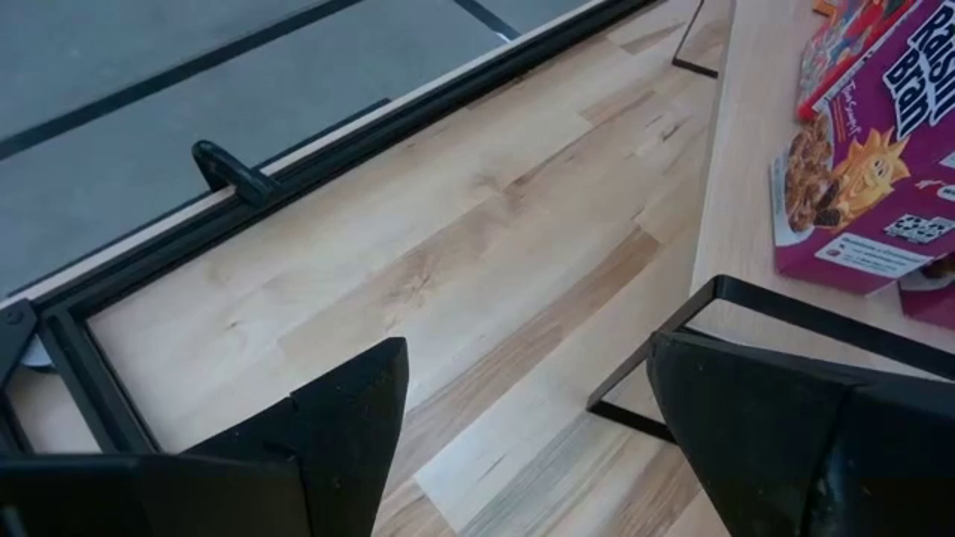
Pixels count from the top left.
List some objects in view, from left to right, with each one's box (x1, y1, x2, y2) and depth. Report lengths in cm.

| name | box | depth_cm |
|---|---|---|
| black metal bracket | [0, 300, 37, 455] | 28.6 |
| black metal bracket | [33, 0, 655, 453] | 27.4 |
| black metal bracket | [586, 274, 955, 443] | 17.9 |
| light wooden shelf | [691, 0, 955, 371] | 27.5 |
| purple cereal box | [770, 0, 955, 294] | 18.2 |
| red snack box | [797, 0, 916, 121] | 25.3 |

